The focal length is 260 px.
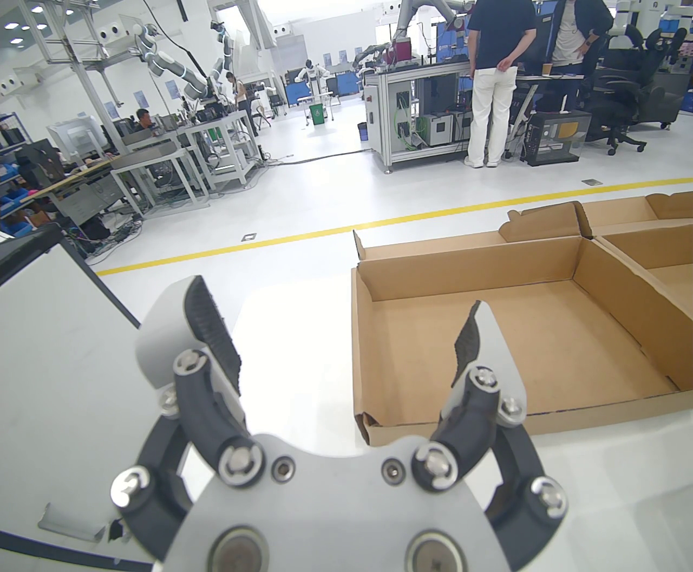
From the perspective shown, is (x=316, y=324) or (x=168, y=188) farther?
(x=168, y=188)

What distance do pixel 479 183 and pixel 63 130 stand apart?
4.486 metres

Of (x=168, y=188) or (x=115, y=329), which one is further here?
(x=168, y=188)

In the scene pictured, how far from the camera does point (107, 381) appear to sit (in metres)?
0.429

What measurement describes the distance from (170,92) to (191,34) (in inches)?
48.69

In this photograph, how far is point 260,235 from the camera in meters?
2.321

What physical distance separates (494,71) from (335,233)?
182.1 cm

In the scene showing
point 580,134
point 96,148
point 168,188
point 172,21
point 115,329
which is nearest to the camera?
point 115,329

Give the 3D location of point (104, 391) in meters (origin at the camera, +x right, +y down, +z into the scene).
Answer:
(-0.399, 0.174, 0.418)

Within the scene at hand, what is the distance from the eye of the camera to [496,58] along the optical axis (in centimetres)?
187.3

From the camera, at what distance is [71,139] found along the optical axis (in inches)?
107.08

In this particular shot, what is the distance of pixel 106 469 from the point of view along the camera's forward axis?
0.372 metres

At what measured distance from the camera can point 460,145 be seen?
2700 mm

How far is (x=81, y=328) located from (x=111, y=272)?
2642 mm

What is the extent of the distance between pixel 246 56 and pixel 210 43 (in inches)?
48.41

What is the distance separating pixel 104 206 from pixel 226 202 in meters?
1.569

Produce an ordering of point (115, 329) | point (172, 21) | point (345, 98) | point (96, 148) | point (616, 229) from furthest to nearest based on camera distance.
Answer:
point (345, 98) > point (172, 21) > point (96, 148) > point (115, 329) > point (616, 229)

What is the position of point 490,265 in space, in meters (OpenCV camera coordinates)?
(0.217, -0.034, 0.363)

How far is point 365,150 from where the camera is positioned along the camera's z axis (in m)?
3.617

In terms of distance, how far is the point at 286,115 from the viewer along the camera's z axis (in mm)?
5951

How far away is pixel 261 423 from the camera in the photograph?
11.52 inches

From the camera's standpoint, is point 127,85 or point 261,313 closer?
point 261,313

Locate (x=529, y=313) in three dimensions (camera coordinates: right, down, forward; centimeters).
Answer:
(25.2, 3.2, 33.0)
